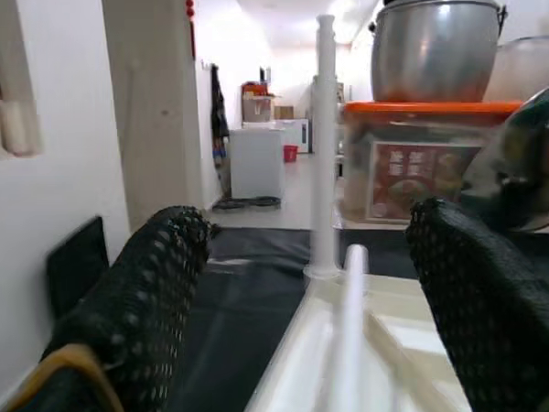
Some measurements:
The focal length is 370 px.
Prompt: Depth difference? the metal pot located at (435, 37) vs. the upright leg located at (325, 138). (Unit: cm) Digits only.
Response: 27.3

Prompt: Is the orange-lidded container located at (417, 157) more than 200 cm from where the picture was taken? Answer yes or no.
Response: No.

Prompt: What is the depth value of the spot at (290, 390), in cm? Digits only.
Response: 33.0

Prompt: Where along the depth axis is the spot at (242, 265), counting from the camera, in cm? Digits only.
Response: 60.2

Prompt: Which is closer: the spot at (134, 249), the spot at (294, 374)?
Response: spot at (134, 249)

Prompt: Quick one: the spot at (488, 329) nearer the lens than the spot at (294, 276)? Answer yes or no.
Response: Yes.

